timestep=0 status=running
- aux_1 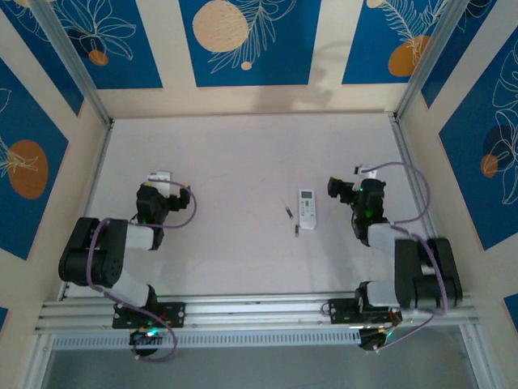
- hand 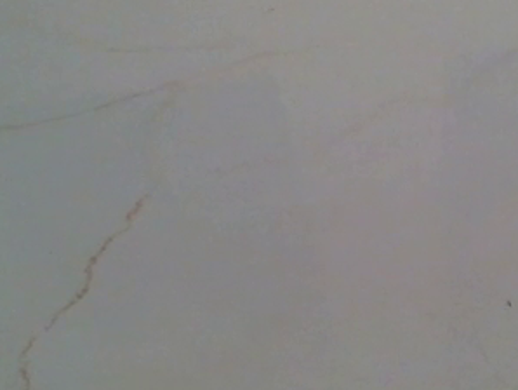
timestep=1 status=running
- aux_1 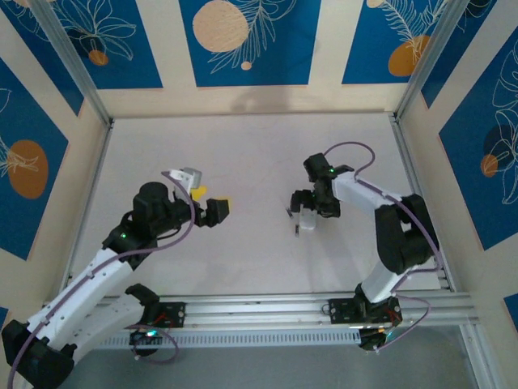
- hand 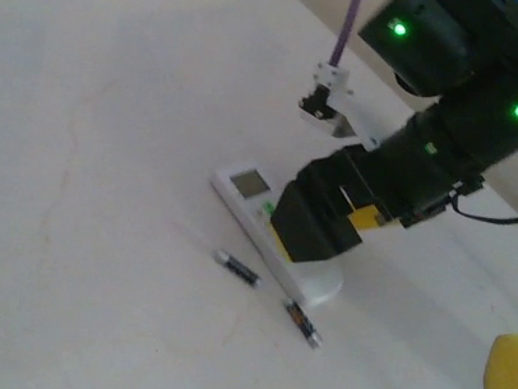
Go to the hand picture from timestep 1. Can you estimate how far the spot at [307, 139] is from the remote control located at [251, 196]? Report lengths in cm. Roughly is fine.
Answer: About 15 centimetres
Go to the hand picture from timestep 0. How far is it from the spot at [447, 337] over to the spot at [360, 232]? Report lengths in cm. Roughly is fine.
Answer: About 5 centimetres
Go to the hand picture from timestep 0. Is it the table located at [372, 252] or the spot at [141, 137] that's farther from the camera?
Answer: The spot at [141, 137]
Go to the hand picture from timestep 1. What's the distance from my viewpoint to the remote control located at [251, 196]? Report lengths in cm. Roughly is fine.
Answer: About 46 centimetres
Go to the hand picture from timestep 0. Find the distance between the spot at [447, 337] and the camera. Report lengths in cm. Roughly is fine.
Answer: About 18 centimetres
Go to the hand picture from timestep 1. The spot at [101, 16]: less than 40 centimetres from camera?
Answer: No
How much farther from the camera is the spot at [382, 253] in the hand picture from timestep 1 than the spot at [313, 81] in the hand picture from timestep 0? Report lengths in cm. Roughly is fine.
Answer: 23 centimetres
